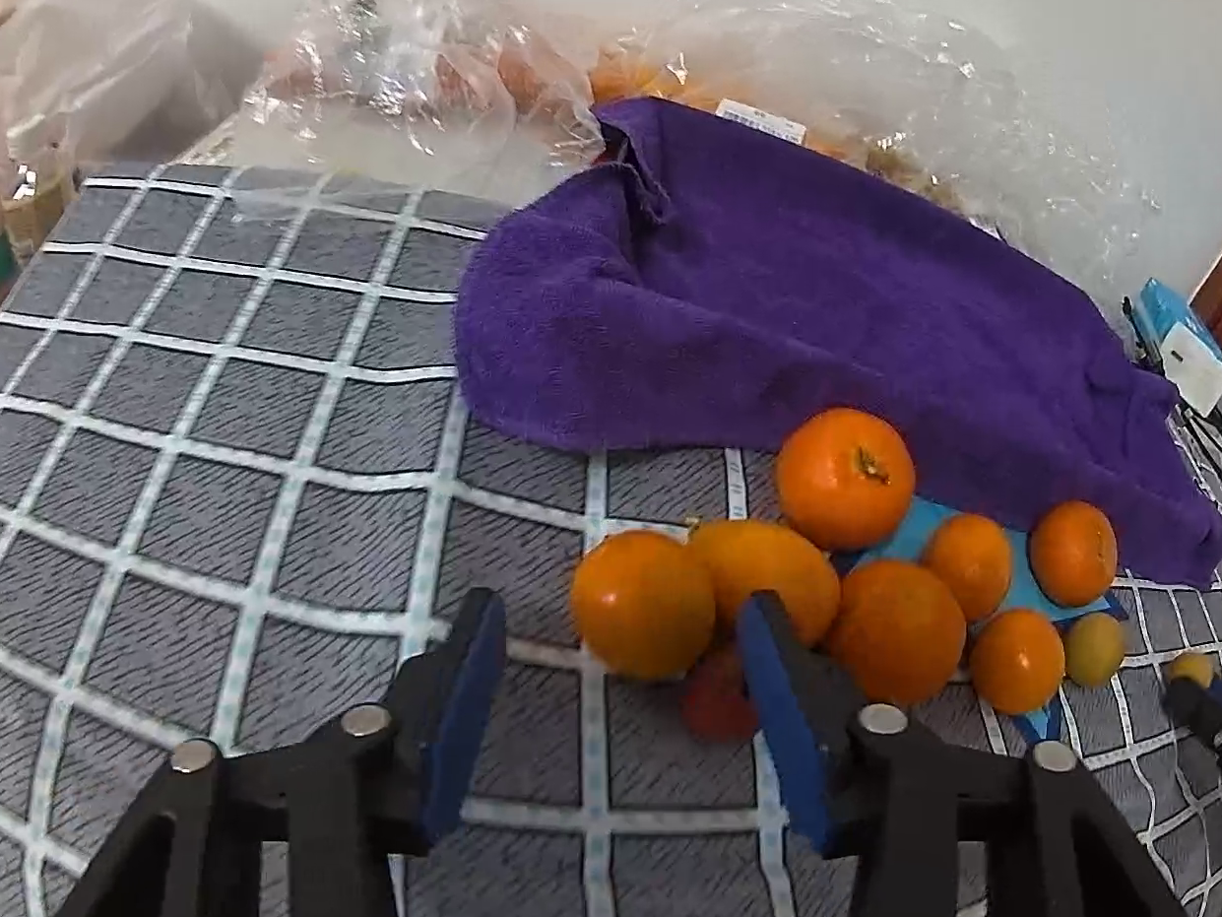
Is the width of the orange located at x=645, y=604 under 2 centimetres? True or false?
False.

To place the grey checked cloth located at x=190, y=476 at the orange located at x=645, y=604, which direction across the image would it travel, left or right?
right

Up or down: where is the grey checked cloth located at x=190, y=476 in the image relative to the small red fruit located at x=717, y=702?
up

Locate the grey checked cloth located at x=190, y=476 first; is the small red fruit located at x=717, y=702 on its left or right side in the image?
right

